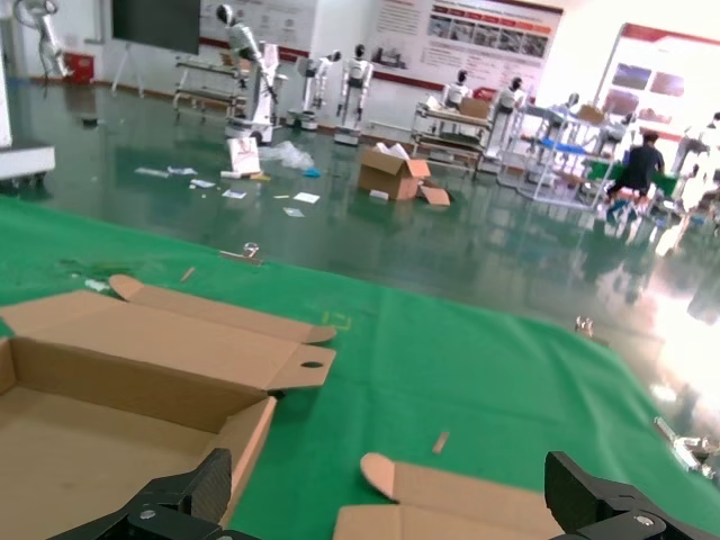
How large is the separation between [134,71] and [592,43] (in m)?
5.970

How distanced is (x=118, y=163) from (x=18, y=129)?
117.7 centimetres

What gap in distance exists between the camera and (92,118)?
4833 mm

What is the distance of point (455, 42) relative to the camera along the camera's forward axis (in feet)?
18.708

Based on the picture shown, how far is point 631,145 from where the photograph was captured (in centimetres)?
496.0

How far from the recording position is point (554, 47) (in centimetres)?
534.8

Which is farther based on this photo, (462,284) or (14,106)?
(14,106)

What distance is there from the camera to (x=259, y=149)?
4.957 metres

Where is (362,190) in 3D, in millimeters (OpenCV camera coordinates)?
(4, -823, 4419)

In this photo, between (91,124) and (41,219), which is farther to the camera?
(91,124)

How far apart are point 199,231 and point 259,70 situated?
322.6cm

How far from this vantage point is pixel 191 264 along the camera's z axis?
69.1cm

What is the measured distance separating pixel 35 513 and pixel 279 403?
209 mm

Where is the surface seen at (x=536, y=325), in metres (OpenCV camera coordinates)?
(0.285, 0.087, 0.722)

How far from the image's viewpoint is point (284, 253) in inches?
109.68

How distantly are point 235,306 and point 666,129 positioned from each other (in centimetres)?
608.3

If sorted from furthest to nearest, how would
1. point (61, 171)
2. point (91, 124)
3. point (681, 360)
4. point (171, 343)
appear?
1. point (91, 124)
2. point (61, 171)
3. point (681, 360)
4. point (171, 343)

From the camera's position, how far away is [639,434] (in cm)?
50.6

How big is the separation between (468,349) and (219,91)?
244.02 inches

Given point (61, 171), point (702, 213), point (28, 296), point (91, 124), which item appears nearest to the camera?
point (28, 296)

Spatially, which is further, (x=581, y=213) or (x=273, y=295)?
(x=581, y=213)

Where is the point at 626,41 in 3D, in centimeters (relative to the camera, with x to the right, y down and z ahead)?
(305.4, -268.7, 504.6)

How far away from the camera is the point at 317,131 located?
638.1 centimetres
